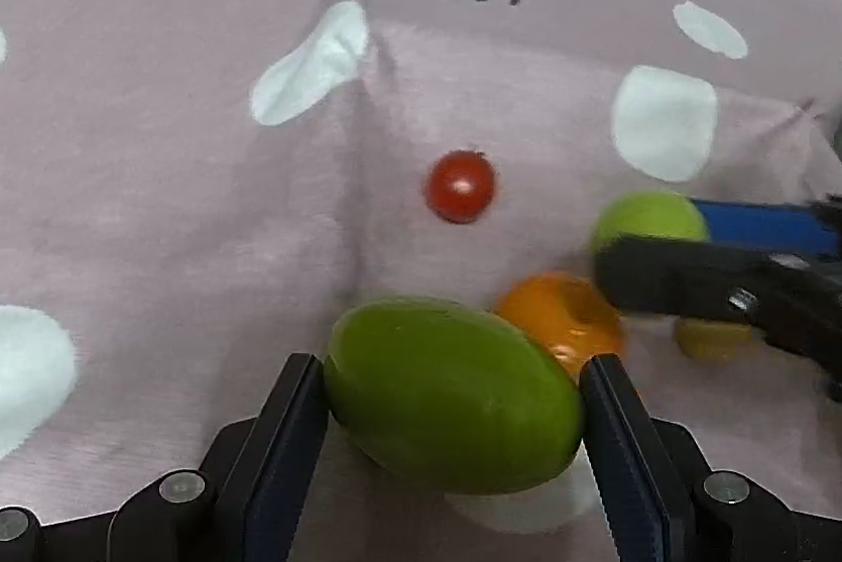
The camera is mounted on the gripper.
- Suppose a camera move to centre the pink polka-dot cloth seen at <32, 203> is too small. Which side of centre will the pink polka-dot cloth seen at <32, 203> still be on, left or right?
- left
- Swinging the camera right or left: which one points it more away from the pink polka-dot cloth seen at <32, 203>?
- right
- If your eyes travel up the frame, which of the cherry tomato seen at <463, 180> or the green fruit seen at <452, 399> is the final one they meet?
- the cherry tomato
